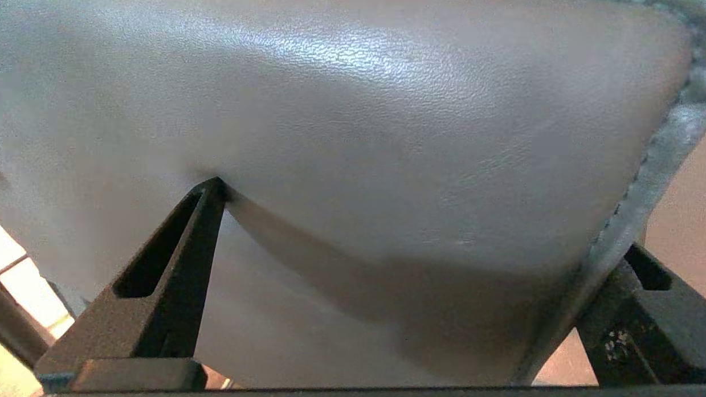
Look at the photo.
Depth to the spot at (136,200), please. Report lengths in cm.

Roughly 16.1 centimeters

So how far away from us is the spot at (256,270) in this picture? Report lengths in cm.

Roughly 14.8 centimeters

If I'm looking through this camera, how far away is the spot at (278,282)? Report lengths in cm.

Roughly 14.7 centimeters

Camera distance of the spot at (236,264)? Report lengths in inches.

Roughly 6.0 inches

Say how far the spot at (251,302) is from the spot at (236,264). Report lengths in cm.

Roughly 2.4 centimeters

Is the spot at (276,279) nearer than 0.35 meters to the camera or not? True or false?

True

